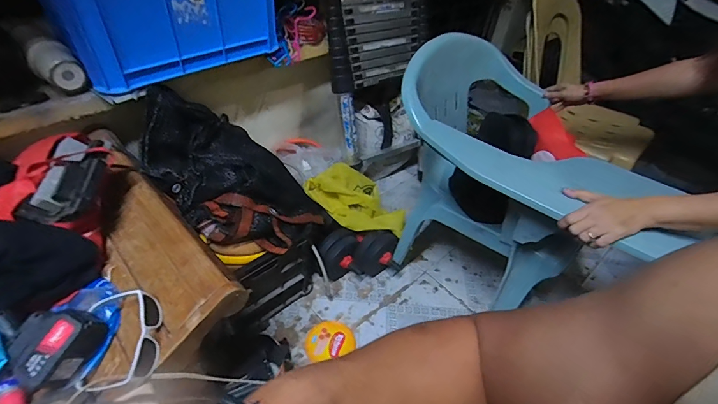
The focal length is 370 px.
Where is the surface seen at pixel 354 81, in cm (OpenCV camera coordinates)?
(-1.4, -41.9, 129.0)

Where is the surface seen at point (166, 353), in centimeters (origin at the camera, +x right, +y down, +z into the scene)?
(-32.0, 25.2, 61.8)

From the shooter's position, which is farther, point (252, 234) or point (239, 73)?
point (239, 73)

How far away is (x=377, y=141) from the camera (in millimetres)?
1536

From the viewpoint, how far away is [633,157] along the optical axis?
1.16 m

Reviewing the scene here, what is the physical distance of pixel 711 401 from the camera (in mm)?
172

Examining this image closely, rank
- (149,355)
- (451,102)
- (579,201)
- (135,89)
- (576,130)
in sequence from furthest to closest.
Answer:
(576,130), (451,102), (135,89), (579,201), (149,355)

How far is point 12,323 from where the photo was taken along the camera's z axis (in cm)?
60.8

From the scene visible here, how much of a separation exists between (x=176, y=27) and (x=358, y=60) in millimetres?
590

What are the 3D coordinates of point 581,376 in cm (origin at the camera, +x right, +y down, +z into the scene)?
(14.6, 11.4, 24.3)

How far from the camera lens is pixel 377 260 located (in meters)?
1.26

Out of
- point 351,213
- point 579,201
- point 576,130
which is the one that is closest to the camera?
point 579,201

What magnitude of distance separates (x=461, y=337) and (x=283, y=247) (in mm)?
708

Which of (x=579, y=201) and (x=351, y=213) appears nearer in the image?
(x=579, y=201)

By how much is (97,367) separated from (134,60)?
0.64 meters

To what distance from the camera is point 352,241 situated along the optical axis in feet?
4.13

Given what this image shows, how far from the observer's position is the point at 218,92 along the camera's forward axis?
3.818ft

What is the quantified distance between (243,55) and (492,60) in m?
0.71

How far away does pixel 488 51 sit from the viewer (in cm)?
106.7

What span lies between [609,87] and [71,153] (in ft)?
4.20

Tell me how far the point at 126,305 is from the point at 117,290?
0.03 metres

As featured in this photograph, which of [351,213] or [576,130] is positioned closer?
[351,213]

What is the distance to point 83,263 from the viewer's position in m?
0.70
